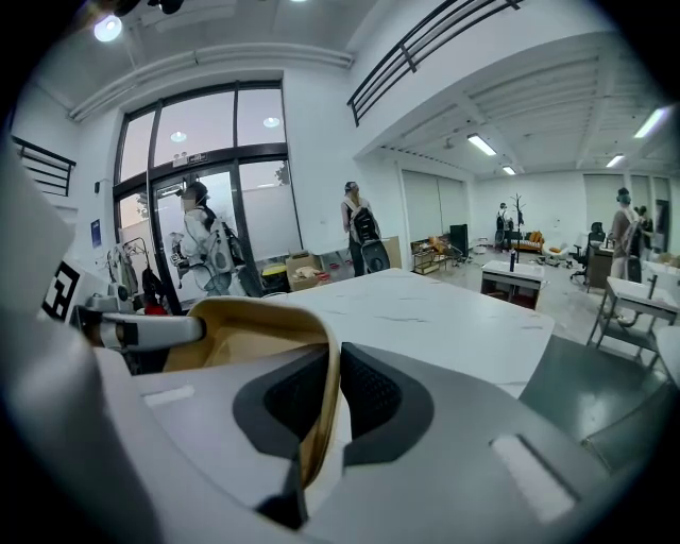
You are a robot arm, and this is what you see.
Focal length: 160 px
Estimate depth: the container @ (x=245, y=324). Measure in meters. 0.14 metres.
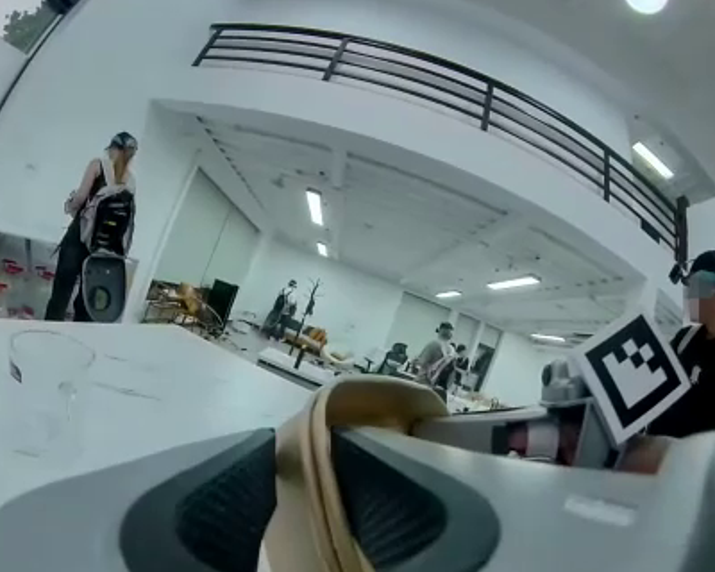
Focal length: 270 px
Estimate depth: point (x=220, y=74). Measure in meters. 2.03 metres.
